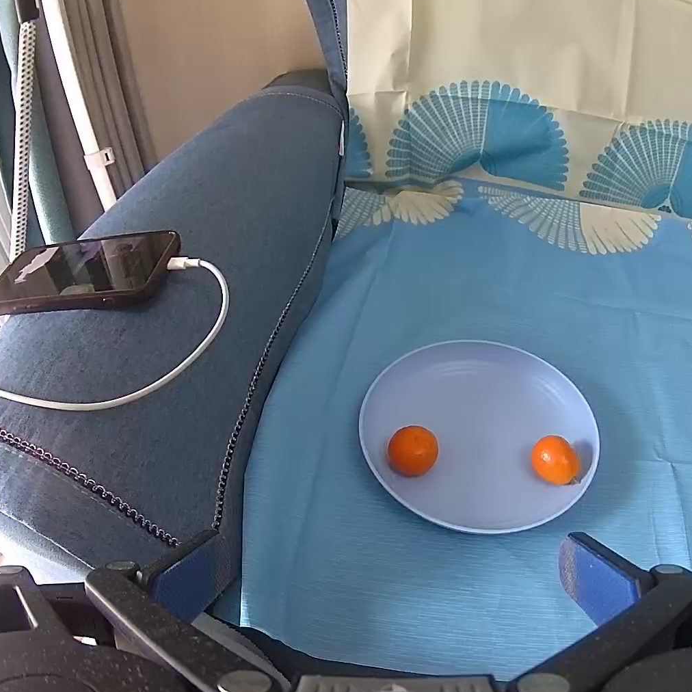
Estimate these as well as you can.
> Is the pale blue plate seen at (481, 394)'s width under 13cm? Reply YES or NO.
NO
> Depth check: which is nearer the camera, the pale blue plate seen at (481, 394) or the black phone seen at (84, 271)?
Should be the black phone.
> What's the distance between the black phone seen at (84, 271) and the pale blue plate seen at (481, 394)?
That's roughly 13.6in.
